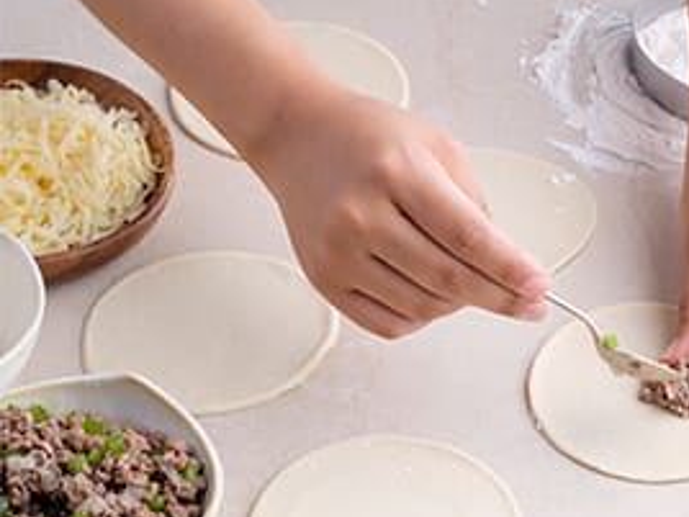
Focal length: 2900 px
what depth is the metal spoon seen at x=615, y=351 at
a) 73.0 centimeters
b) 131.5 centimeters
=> b)
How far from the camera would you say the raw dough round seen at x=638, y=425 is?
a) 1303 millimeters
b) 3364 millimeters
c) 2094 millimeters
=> a)
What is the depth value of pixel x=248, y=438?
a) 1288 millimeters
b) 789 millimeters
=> a)
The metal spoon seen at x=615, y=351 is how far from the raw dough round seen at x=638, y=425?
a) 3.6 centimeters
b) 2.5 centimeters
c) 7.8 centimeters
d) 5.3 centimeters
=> a)
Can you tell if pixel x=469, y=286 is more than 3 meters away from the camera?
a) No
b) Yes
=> a)
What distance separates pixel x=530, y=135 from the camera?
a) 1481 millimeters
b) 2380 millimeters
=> a)
